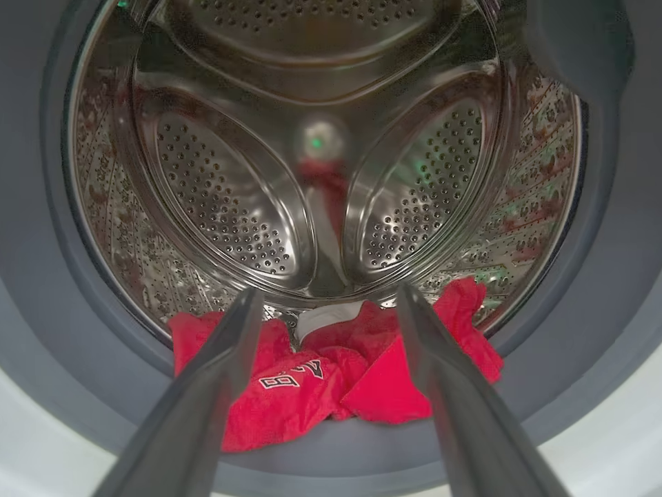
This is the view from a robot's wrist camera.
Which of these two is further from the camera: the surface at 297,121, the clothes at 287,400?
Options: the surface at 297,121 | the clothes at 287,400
the surface at 297,121
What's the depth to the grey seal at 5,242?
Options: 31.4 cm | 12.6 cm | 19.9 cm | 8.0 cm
12.6 cm
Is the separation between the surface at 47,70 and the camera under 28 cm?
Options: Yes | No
Yes
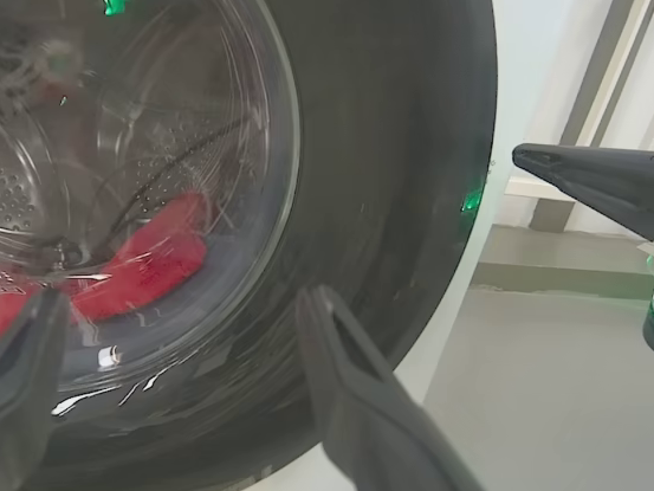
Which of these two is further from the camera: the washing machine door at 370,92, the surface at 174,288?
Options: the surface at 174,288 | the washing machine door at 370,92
the surface at 174,288
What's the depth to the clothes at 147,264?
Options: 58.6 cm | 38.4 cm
38.4 cm
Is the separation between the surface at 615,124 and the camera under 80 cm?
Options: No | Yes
No
